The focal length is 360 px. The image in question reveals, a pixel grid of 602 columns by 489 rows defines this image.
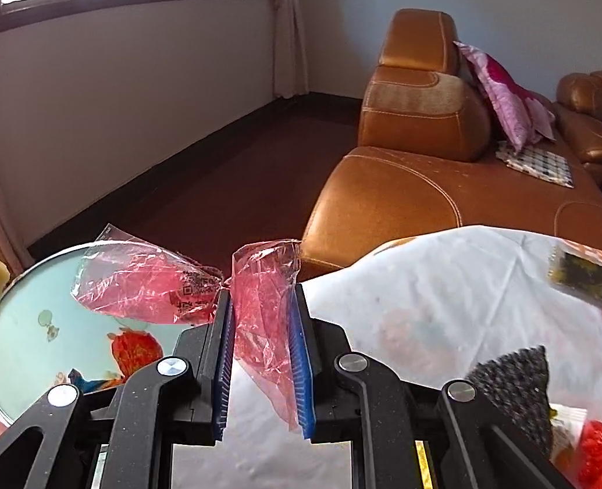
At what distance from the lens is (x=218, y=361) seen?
0.084 metres

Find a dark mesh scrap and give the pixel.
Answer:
[517,385]

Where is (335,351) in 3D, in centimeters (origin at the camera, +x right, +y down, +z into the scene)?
(0.9, 2.7, 8.8)

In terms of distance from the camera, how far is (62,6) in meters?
0.805

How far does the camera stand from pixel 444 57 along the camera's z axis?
1.109m

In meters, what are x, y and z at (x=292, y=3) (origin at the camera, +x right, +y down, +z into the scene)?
(-0.014, -1.597, 2.005)

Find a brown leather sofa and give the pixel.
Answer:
(435, 176)

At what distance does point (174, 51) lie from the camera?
55.53 inches

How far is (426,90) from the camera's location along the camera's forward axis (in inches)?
40.76

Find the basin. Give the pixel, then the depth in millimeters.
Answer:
(28, 339), 277 millimeters

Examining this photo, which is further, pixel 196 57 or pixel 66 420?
pixel 196 57

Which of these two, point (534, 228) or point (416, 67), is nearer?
point (534, 228)

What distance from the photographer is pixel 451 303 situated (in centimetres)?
27.4

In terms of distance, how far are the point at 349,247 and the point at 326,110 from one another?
2090 mm

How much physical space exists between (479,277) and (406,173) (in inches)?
27.04

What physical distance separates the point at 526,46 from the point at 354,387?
2708mm

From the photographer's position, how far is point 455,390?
0.231ft

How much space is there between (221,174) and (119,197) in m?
0.563

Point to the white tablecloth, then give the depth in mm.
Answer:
(406, 292), 281 mm

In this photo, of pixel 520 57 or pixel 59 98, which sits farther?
pixel 520 57

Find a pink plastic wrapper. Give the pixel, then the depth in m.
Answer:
[168,284], 0.146 m

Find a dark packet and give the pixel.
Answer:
[590, 275]

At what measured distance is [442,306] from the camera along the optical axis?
0.271 metres
